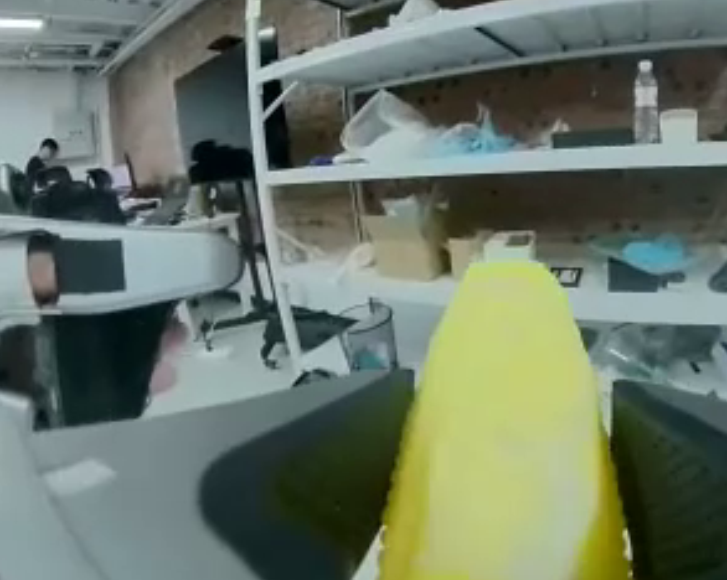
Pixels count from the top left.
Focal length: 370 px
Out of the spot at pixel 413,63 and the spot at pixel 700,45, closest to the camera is the spot at pixel 700,45.
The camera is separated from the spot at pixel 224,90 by 1.918 m.
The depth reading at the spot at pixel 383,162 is 1.140 m.
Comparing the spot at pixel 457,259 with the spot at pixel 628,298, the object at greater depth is the spot at pixel 457,259.
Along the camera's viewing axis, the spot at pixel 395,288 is 1.285 m out.
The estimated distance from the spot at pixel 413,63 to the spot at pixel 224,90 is 1.137 m.
